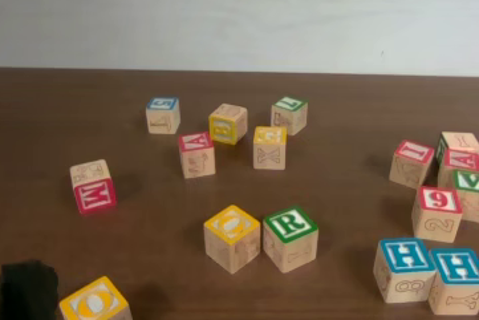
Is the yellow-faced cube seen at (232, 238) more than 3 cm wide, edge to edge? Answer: yes
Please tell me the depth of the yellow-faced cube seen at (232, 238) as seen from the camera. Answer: It's about 30.4 cm away.
